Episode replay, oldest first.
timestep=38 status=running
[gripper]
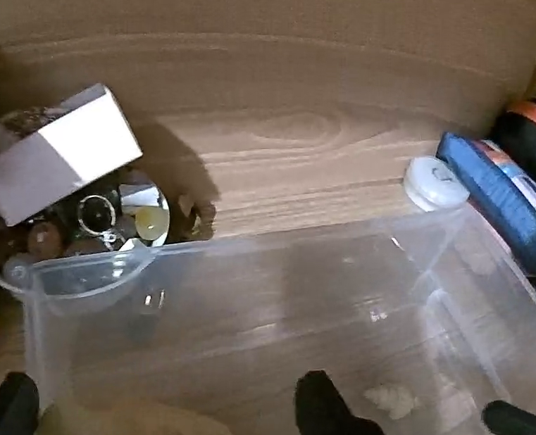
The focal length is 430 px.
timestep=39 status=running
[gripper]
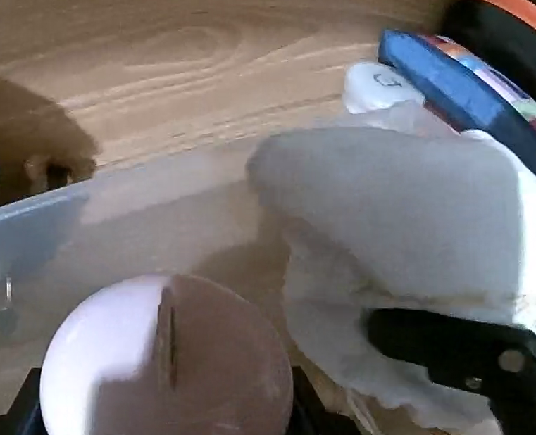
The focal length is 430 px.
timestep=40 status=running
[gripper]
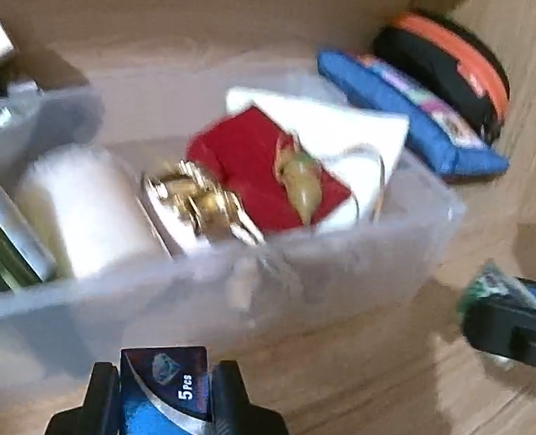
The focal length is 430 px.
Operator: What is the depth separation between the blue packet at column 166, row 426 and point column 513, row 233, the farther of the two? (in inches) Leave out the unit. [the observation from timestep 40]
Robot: 10.3
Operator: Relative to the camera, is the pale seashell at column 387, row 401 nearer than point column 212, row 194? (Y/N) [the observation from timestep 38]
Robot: Y.
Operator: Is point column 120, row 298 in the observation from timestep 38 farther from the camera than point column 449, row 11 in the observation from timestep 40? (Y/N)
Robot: N.
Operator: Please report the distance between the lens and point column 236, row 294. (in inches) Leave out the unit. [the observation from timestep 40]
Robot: 6.6
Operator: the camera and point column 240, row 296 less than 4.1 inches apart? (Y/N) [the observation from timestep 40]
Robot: N.
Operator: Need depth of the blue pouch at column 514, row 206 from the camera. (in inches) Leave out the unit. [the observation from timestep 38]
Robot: 13.3
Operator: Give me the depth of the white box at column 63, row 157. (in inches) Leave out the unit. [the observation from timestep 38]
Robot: 6.9
